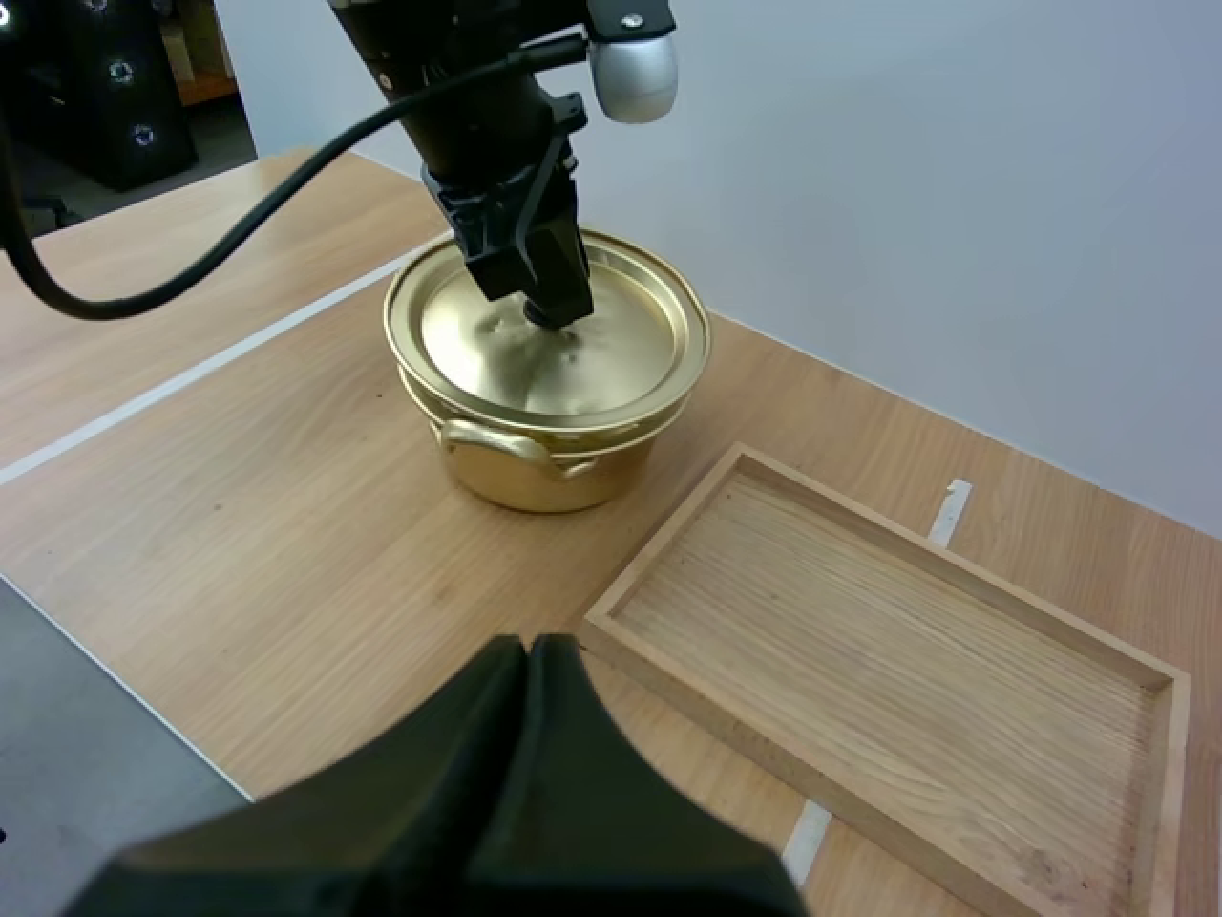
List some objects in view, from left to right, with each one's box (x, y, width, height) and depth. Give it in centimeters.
1. gold pot: [399, 367, 281, 145]; 38.1 cm
2. wooden tray: [582, 445, 608, 472]; 34.0 cm

